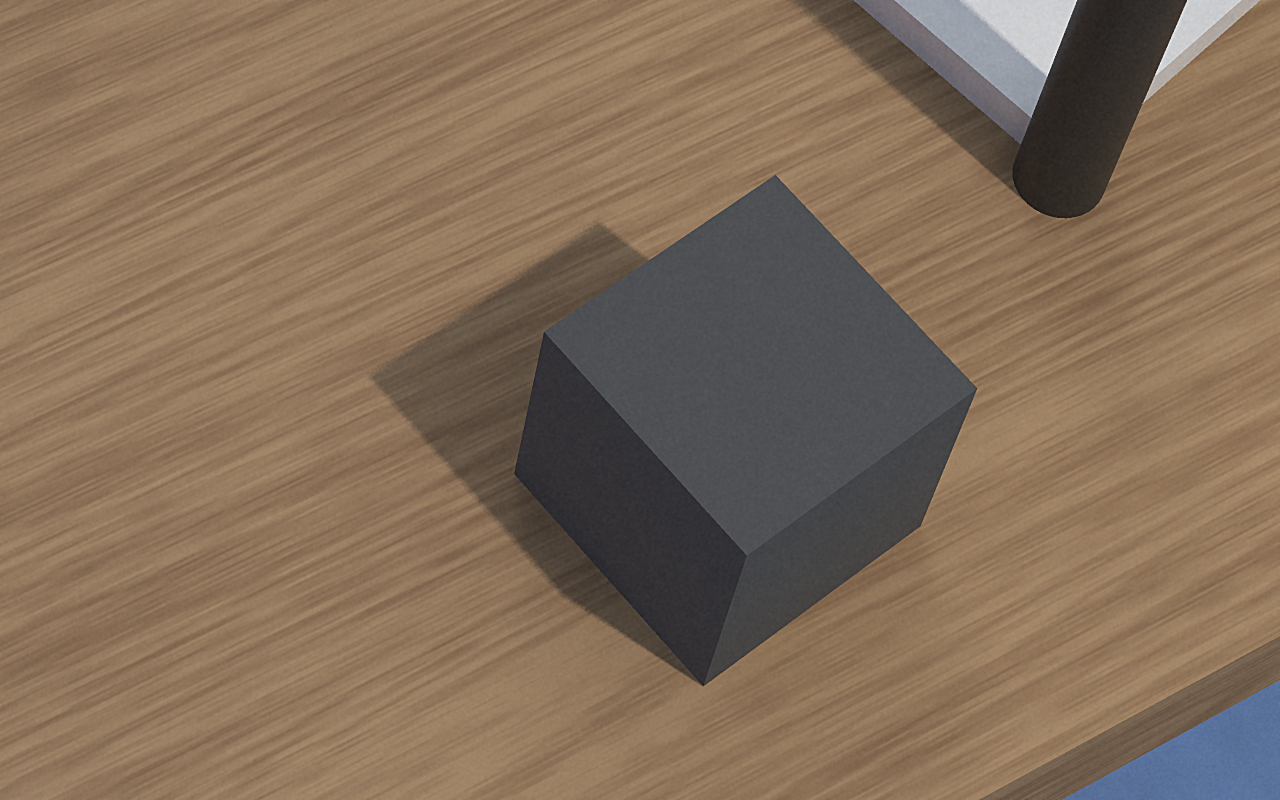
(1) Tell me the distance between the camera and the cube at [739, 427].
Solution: About 58.6 cm
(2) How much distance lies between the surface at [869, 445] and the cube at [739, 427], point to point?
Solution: About 1.9 cm
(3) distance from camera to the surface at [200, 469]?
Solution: About 62.3 cm
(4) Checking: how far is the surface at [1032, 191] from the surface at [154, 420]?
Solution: About 14.9 cm
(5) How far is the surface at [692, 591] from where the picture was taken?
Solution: About 59.9 cm
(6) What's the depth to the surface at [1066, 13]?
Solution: About 67.4 cm
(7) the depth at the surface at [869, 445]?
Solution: About 58.8 cm
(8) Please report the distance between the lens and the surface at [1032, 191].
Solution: About 66.2 cm
